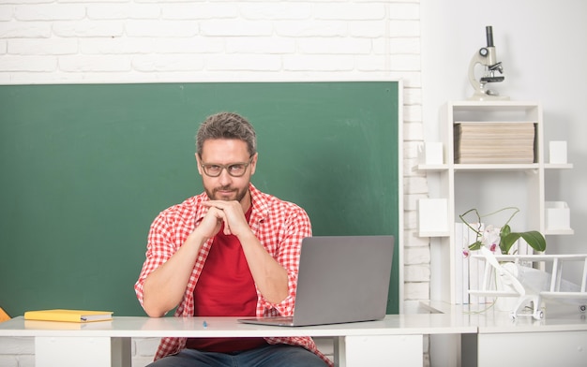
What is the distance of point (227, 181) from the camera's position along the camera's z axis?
240 centimetres

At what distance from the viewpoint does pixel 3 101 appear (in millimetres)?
3078

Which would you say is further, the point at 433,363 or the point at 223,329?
the point at 433,363

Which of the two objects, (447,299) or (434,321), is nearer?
(434,321)

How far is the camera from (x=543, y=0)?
322cm

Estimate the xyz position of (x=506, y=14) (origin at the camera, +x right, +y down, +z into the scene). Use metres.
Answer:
(0.97, -0.77, 3.21)

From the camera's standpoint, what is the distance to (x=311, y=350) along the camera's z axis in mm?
2367

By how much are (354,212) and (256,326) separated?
1.16 metres

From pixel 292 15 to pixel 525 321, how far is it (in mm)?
1691

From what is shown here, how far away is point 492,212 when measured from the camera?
3.15m

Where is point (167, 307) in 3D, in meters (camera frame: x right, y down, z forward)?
(-0.40, 0.40, 2.27)

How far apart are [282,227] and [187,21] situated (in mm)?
1159

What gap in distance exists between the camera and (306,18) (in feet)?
10.4

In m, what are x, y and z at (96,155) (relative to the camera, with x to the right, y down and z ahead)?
(-0.86, -0.12, 3.06)

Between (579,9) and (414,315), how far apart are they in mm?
1747

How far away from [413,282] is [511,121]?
84 centimetres

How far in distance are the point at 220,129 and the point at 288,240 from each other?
448mm

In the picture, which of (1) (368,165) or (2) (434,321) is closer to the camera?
(2) (434,321)

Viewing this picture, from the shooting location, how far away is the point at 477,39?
3184mm

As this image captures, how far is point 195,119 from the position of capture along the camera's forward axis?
3.07 m

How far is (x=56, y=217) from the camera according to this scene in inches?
120
